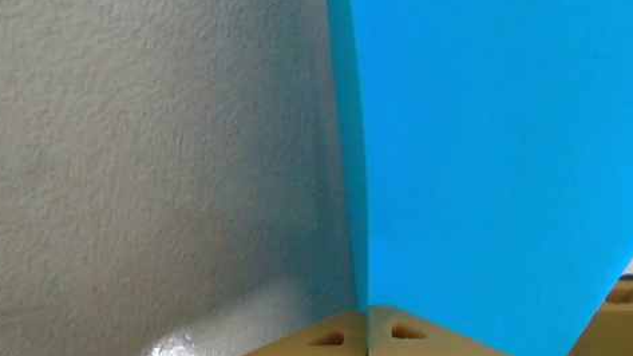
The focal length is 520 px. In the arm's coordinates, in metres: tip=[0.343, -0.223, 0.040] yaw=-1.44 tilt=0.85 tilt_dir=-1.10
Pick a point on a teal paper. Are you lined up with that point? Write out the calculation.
Teal paper: at (542, 67)
Where the gripper would land, going straight down: (281, 289)
Offset right in the picture ≈ 0.045 m
Offset up in the picture ≈ 0.045 m
Picture right, in the arm's axes = (cos(yaw), sin(yaw)) = (cos(-1.44), sin(-1.44)) = (0.130, -0.991)
Picture up, in the arm's axes = (-sin(yaw), cos(yaw)) = (0.991, 0.130)
Move = offset right × picture right + offset up × picture up = 0.045 × (0.130, -0.991) + 0.045 × (0.991, 0.130) = (0.050, -0.039) m
New position = tip + move = (0.343, -0.223) + (0.050, -0.039) = (0.393, -0.262) m
Length of the move = √(0.050² + (-0.039)²) = 0.063 m
Lined up (within 0.02 m)? 0.063 ≥ 0.02, so no
